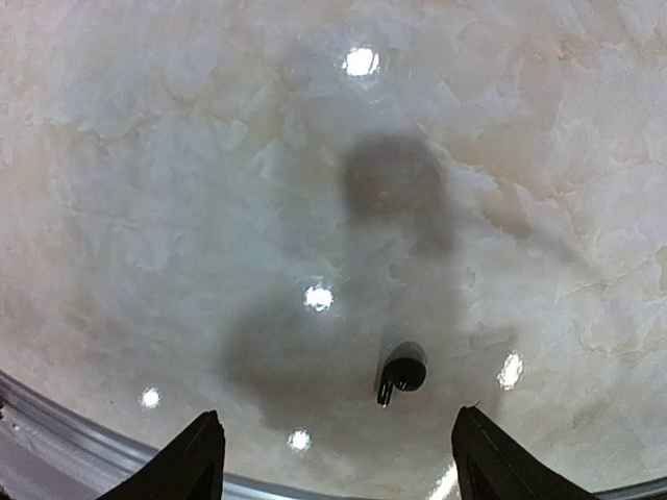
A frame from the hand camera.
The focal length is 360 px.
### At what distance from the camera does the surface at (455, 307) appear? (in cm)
14.3 centimeters

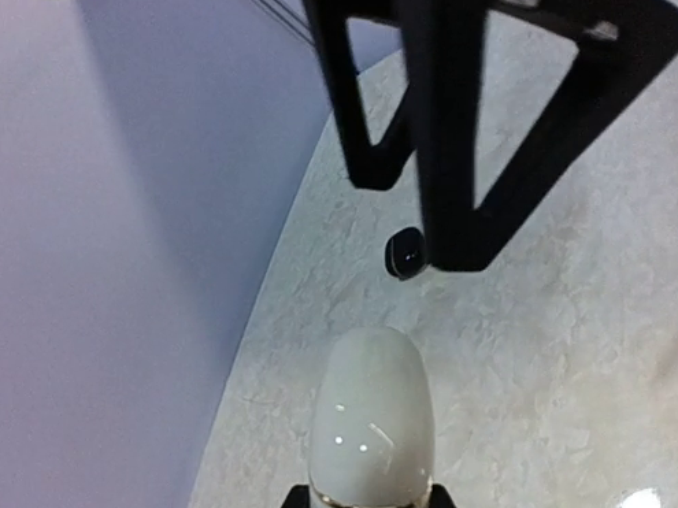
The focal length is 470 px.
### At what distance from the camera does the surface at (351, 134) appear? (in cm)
15.3 centimeters

